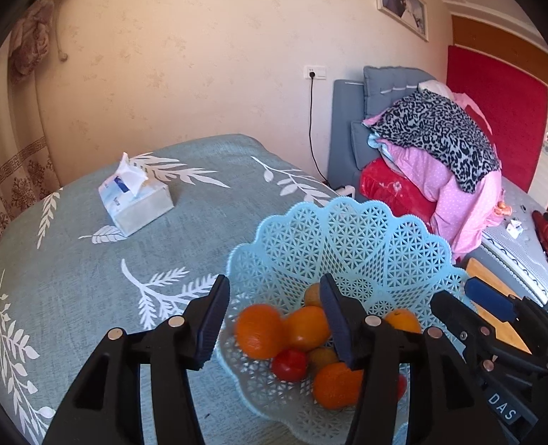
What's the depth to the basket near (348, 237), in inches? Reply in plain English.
Measured from the camera, the basket near (348, 237) is 8.6 inches away.
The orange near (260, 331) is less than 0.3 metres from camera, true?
yes
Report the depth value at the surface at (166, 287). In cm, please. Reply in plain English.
In this image, the depth of the surface at (166, 287) is roughly 20.3 centimetres.
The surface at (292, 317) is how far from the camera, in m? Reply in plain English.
The depth of the surface at (292, 317) is 0.152 metres.
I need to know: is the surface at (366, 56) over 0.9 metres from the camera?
yes
